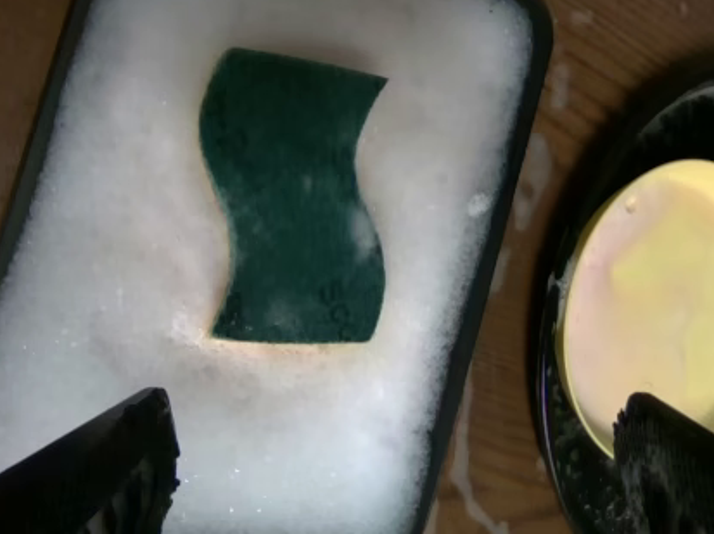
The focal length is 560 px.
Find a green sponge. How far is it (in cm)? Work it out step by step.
Position in the image: (286, 104)
Edge pixels: (293, 59), (293, 341)
Size in pixels = 341 - 59 = 282 px
Physical size: about 11.1 cm
Depth = focal length * physical size / size in pixels = 560 * 11.1 / 282 = 22.0 cm
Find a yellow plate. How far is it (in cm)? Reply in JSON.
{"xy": [678, 294], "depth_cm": 34.6}
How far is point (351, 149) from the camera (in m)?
0.236
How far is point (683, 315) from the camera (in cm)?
34.9
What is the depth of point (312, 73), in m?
0.224
